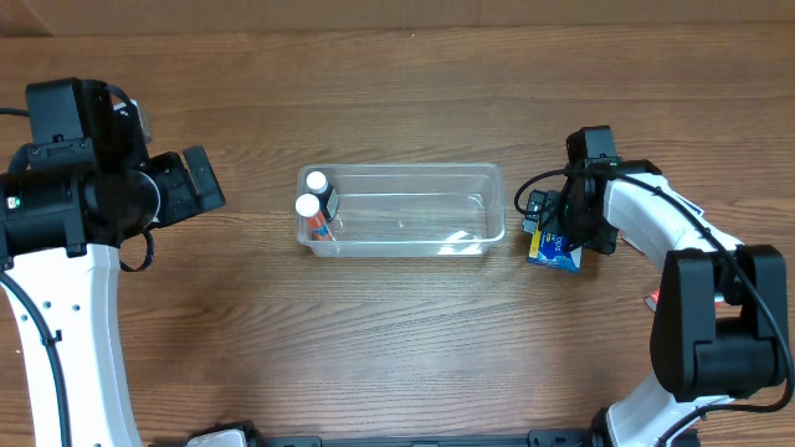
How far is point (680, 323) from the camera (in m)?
0.471
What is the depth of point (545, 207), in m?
0.847
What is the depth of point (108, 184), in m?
0.420
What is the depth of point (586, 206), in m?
0.721
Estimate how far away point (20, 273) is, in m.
0.378
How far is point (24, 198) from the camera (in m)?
0.383
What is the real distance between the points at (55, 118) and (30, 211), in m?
0.093
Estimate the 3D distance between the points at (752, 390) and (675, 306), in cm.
10.4
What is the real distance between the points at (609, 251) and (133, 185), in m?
0.660
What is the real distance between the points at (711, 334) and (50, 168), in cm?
52.4
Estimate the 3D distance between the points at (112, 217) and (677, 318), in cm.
45.6
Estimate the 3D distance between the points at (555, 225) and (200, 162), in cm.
51.1
